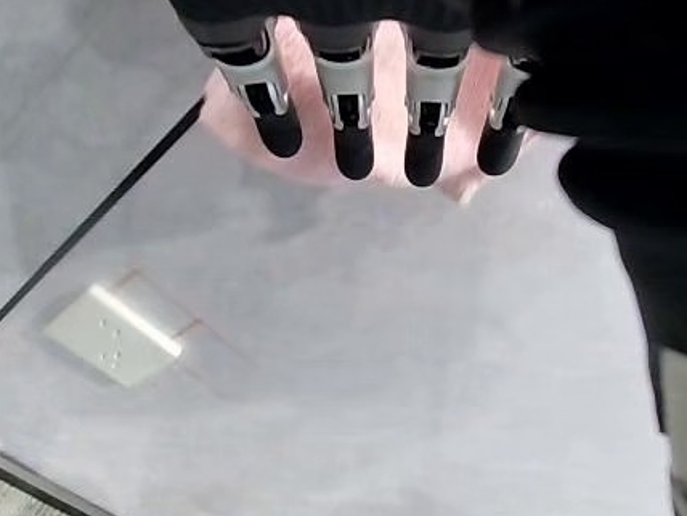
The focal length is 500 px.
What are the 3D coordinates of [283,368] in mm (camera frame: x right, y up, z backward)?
(-54, -102, -472)

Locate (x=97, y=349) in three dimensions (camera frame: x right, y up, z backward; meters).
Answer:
(-0.237, -0.089, -0.526)

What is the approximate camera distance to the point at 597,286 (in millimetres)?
333

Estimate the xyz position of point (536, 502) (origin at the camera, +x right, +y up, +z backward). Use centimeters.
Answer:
(19.4, -24.6, -49.0)

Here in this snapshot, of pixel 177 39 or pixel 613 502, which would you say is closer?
pixel 177 39

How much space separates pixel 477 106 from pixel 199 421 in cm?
45.7

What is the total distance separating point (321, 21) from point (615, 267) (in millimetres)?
303

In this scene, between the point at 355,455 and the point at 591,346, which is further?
the point at 355,455

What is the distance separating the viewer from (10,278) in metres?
0.500

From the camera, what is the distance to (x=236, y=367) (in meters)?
0.488

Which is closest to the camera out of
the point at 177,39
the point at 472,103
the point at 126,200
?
the point at 472,103

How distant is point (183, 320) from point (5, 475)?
403mm

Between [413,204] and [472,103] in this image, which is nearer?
[472,103]

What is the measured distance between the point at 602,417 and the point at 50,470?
26.69 inches

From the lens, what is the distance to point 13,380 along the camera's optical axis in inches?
23.56

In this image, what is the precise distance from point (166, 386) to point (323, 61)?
46.8 cm

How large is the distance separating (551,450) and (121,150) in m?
0.431

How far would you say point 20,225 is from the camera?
1.493 feet

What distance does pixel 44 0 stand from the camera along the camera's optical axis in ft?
1.085

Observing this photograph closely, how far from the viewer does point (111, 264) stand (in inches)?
17.81

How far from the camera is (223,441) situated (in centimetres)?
56.5

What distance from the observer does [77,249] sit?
1.492 feet

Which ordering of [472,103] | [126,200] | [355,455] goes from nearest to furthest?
[472,103] → [126,200] → [355,455]
